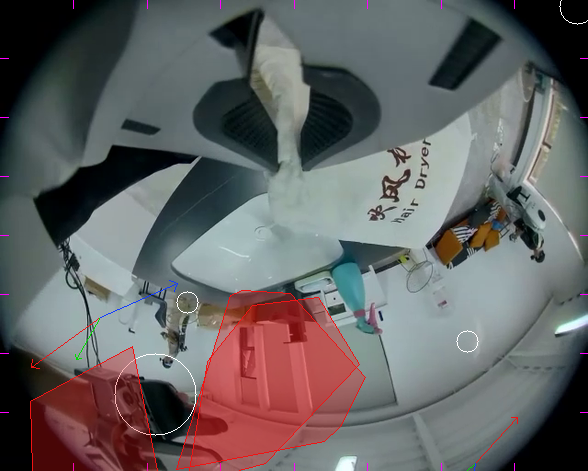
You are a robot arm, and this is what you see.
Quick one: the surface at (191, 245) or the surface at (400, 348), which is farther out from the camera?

surface at (400, 348)

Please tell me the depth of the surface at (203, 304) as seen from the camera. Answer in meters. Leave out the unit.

2.35

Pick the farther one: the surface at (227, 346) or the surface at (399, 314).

surface at (227, 346)

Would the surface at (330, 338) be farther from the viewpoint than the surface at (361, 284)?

yes

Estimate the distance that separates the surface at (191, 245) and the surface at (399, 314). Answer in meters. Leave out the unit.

2.90

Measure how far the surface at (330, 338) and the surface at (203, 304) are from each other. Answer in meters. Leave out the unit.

2.59

